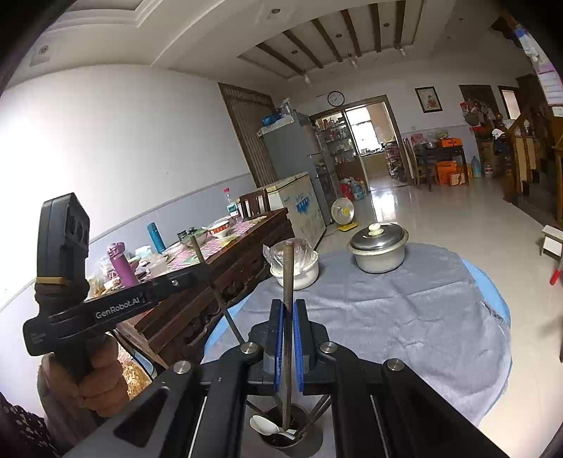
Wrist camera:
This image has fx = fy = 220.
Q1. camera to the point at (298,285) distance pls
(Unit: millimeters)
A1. In this image, the depth of the point at (298,285) is roughly 747 millimeters.

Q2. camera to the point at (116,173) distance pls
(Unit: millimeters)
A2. In this image, the depth of the point at (116,173) is roughly 1203 millimeters.

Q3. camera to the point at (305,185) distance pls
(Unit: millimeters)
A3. In this image, the depth of the point at (305,185) is roughly 2631 millimeters.

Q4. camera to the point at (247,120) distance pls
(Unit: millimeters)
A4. In this image, the depth of the point at (247,120) is roughly 2829 millimeters.

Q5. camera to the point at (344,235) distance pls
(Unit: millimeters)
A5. In this image, the depth of the point at (344,235) is roughly 2685 millimeters.

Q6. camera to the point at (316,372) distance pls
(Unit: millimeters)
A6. In this image, the depth of the point at (316,372) is roughly 72 millimeters.

